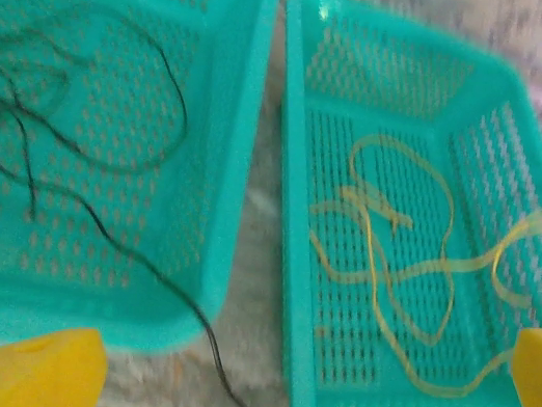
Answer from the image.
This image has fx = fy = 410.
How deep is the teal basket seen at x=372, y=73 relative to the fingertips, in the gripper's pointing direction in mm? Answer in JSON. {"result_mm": 353}
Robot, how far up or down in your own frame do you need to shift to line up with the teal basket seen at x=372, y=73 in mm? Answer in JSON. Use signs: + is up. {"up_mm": 10}
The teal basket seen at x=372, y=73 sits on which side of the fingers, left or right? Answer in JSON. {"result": "right"}
